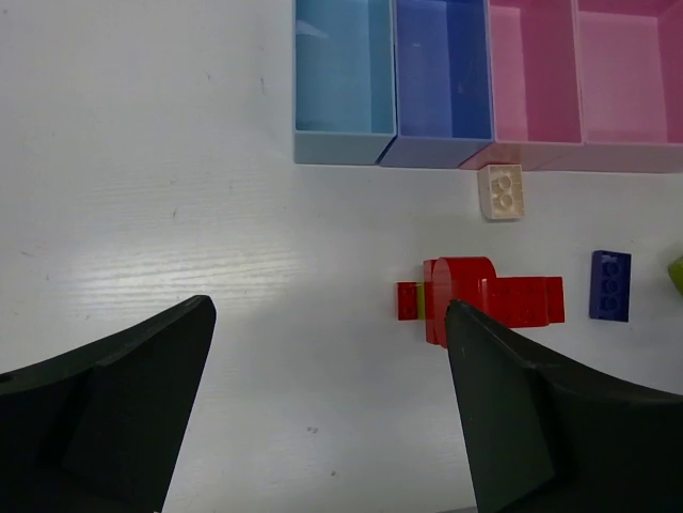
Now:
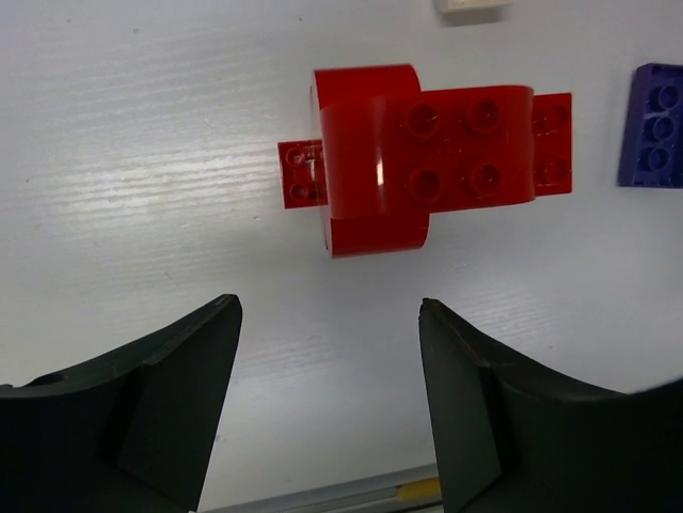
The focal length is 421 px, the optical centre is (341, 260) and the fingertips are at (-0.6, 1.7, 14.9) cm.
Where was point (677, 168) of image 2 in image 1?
[623, 310]
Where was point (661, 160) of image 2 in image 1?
[613, 305]
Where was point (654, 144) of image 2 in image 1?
[608, 295]
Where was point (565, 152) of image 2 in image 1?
[560, 303]
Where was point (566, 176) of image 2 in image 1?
[562, 314]
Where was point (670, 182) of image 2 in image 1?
[620, 318]
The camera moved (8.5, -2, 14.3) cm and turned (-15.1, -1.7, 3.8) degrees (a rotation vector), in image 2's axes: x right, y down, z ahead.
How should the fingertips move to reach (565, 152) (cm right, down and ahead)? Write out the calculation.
Match in image 1: (560, 303)
Lens distortion: small, but the point shifts too little to triangulate reliably
Depth by eye ≈ 13.2 cm
Right of the camera = (x - centre x) * depth / focal length = (565 - 341) * 13.2 / 421 = 7.0 cm
Down from the camera = (y - centre y) * depth / focal length = (152 - 260) * 13.2 / 421 = -3.4 cm
Offset = (right, down, depth) - fingertips = (7.0, -3.4, 13.2) - (-0.6, 1.7, 14.9) = (7.6, -5.1, -1.7) cm
Between the fingers? no
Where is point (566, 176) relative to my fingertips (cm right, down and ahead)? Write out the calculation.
Match in image 1: (562, 314)
Lens distortion: small, but the point shifts too little to triangulate reliably
Depth by eye ≈ 13.1 cm
Right of the camera = (x - centre x) * depth / focal length = (566 - 341) * 13.1 / 421 = 7.0 cm
Down from the camera = (y - centre y) * depth / focal length = (176 - 260) * 13.1 / 421 = -2.6 cm
Offset = (right, down, depth) - fingertips = (7.0, -2.6, 13.1) - (-0.6, 1.7, 14.9) = (7.6, -4.3, -1.8) cm
Between the fingers? no
